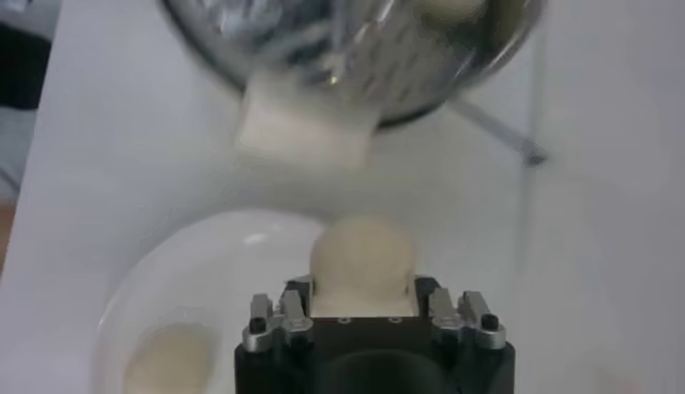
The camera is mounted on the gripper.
Question: Which is the more faraway one, the spot at (x=582, y=272) or the spot at (x=63, y=70)?
Answer: spot at (x=582, y=272)

Question: In this picture, how far from the camera is the spot at (x=154, y=273)? [inches]
Answer: 14.0

Question: Range to the spot at (x=283, y=104)? [inches]
Answer: 8.5

Question: How far apart are the spot at (x=191, y=200) and the spot at (x=406, y=142) in real space, point to point? [inches]
Answer: 10.4

Question: Between the spot at (x=406, y=142) and the spot at (x=258, y=241), which is nearer the lens?
Answer: spot at (x=258, y=241)

Question: distance camera the spot at (x=191, y=200)
[inches]
Answer: 14.9

Question: In three-dimensional space, how far apart are the spot at (x=63, y=70) and the spot at (x=258, y=241)? [inches]
Answer: 10.2

